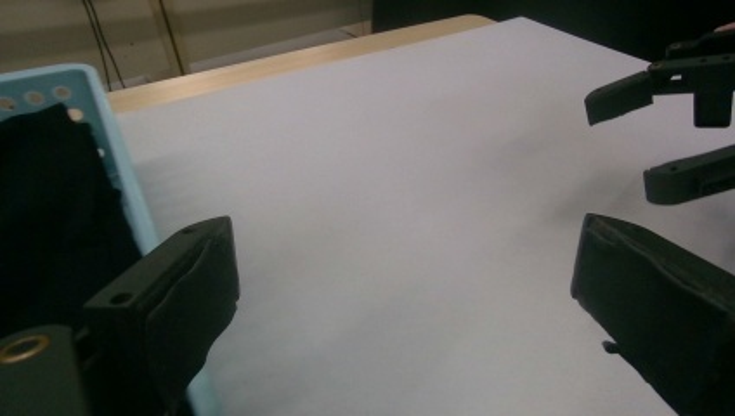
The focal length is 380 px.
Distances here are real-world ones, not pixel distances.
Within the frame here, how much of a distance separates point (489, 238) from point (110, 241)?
249 mm

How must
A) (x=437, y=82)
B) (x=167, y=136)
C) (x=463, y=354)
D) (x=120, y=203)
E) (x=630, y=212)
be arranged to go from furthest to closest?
(x=437, y=82)
(x=167, y=136)
(x=630, y=212)
(x=120, y=203)
(x=463, y=354)

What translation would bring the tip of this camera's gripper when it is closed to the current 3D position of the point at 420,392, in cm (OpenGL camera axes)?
(1.7, -8.5, -7.5)

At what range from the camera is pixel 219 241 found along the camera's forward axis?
0.086 m

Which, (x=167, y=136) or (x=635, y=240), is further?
(x=167, y=136)

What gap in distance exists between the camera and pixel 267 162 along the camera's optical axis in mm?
319

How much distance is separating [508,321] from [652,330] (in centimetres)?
15.8

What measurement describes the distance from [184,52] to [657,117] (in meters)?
1.482

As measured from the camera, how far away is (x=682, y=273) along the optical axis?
0.066 m

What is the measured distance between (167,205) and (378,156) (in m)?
0.172

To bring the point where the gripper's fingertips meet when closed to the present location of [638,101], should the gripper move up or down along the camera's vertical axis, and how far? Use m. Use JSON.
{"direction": "up", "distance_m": 0.080}

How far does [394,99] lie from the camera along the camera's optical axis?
408mm

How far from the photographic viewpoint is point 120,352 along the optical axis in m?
0.059

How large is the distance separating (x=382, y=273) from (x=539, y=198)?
0.149 metres

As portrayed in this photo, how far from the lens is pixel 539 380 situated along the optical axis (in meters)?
0.195

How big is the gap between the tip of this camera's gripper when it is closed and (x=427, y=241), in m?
0.152

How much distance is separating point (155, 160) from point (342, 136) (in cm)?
16.2

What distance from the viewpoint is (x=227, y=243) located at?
91 millimetres

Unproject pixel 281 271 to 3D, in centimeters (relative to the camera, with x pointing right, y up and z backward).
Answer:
(-5.5, -4.0, -23.8)

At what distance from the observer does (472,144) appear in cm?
35.1

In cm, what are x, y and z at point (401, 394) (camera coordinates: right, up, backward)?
(1.7, -9.3, -18.8)

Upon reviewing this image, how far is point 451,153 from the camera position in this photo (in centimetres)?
34.0

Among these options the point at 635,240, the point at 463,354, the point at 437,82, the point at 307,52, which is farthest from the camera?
the point at 307,52

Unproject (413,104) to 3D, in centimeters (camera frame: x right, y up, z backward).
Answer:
(4.8, 11.0, -40.2)

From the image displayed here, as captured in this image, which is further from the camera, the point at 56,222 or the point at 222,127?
the point at 222,127

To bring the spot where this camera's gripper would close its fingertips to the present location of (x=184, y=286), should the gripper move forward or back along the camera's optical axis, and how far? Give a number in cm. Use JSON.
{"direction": "back", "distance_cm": 4.2}
